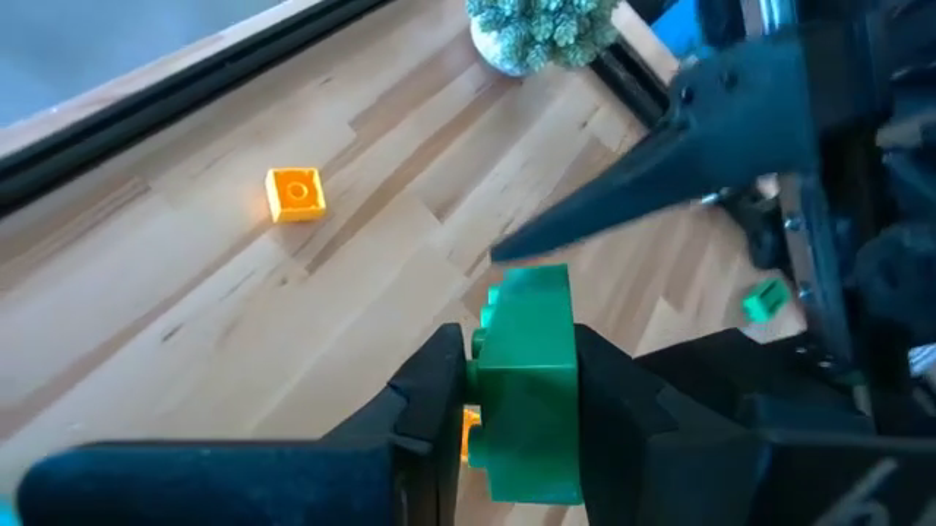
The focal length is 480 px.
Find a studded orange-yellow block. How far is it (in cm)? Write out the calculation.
Location: (294, 183)
Edges: (268, 195), (322, 195)
Apparent span = 322 - 268 = 54 px
Physical span: about 3.7 cm
Distance = focal length * physical span / apparent span = 480 * 3.7 / 54 = 32.9 cm
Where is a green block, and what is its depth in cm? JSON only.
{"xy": [768, 297], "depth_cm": 58.5}
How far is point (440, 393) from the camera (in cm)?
7.2
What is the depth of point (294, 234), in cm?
34.5
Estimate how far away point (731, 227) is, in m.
0.63
